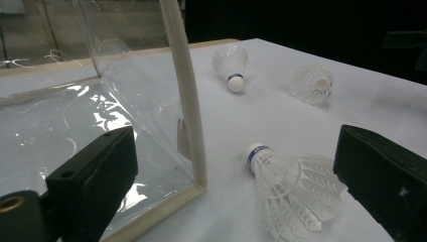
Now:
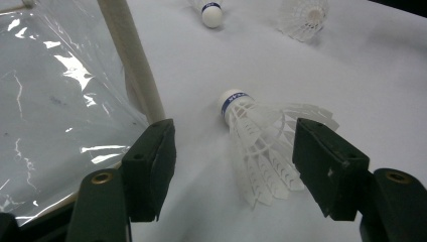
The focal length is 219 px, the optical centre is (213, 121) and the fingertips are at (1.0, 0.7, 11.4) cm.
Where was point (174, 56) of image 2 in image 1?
[206, 115]
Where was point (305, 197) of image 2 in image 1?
[323, 237]
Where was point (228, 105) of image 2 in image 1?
[253, 155]
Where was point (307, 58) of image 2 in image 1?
[318, 119]
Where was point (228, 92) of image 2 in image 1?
[252, 145]
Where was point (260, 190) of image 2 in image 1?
[282, 228]
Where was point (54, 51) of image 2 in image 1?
[113, 109]
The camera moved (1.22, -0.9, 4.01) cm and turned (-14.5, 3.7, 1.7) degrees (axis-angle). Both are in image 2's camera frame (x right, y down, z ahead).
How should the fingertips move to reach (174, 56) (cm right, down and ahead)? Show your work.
Match in image 1: (206, 115)
Lens distortion: small
Without the rotation = (206, 115) rotated by (14.5, -3.7, -1.7) degrees = (190, 58)
Parallax in x = 190 - 174 = 16 px
Pixels from centre = 190 - 213 = -23 px
Depth = (focal length · move right - pixels from centre · move ahead) / parallax = (219 · 1.22 - (-23) · 4.01) / 16 = (267.18 - (-92.23)) / 16 = 359.41 / 16 = 22.5 cm
Right of the camera = (x - centre x) · depth / focal length = (174 - 213) · 22.5 / 219 = -4.0 cm
Down from the camera = (y - centre y) · depth / focal length = (56 - 121) · 22.5 / 219 = -6.7 cm
Offset = (right, down, depth) - fingertips = (-4.0, -6.7, 22.5) - (1.0, 0.7, 11.4) = (-5.0, -7.4, 11.1) cm
Between the fingers? no
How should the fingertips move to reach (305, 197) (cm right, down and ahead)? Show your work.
Match in image 1: (323, 237)
Lens distortion: small
Without the rotation = (323, 237) rotated by (14.5, -3.7, -1.7) degrees = (299, 168)
Parallax in y = 168 - 197 = -29 px
Pixels from centre = 168 - 121 = 47 px
Depth = (focal length · move down - pixels from centre · move ahead) / parallax = (219 · (-0.9) - 47 · 4.01) / (-29) = (-197.1 - 188.47) / (-29) = -385.57 / (-29) = 13.3 cm
Right of the camera = (x - centre x) · depth / focal length = (305 - 213) · 13.3 / 219 = 5.6 cm
Down from the camera = (y - centre y) · depth / focal length = (197 - 121) · 13.3 / 219 = 4.6 cm
Offset = (right, down, depth) - fingertips = (5.6, 4.6, 13.3) - (1.0, 0.7, 11.4) = (4.6, 3.9, 1.9) cm
Between the fingers? no
